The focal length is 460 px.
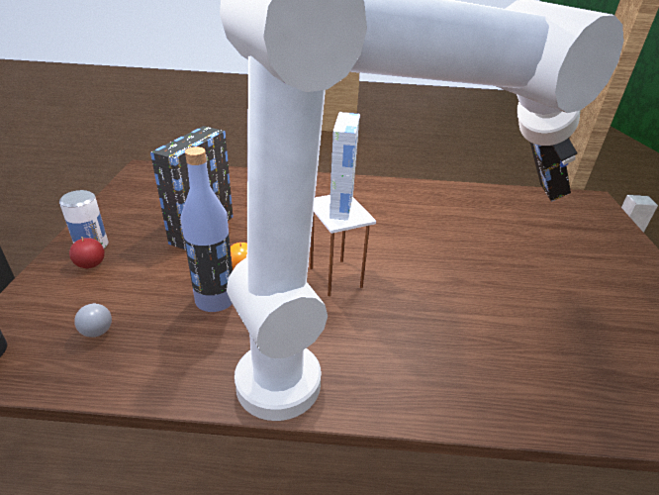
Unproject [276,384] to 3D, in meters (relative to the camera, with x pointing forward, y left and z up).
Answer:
(0.666, 0.077, -0.199)

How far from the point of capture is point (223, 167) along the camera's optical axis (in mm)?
1039

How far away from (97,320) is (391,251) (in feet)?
1.978

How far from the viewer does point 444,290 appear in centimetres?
93.7

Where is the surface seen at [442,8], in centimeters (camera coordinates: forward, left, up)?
(45.4, -11.0, 23.1)

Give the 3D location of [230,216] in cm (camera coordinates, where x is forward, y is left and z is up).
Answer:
(111.9, 24.1, 7.4)

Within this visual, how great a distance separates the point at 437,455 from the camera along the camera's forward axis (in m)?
1.463

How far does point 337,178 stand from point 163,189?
15.09 inches

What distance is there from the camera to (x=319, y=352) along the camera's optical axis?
2.577ft

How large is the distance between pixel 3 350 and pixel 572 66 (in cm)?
90.2

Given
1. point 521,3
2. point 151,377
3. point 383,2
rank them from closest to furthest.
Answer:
point 383,2
point 521,3
point 151,377

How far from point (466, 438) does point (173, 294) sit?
1.901ft

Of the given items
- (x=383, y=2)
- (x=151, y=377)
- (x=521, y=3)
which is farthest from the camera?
(x=151, y=377)

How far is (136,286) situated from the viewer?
906 millimetres

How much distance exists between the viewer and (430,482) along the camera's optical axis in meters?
1.390

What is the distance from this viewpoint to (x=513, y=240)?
3.616ft

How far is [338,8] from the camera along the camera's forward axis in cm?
40.0

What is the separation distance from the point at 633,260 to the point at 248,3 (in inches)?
40.57

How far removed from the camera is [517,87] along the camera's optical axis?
0.541m

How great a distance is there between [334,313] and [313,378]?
190mm

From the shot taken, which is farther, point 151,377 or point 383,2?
point 151,377
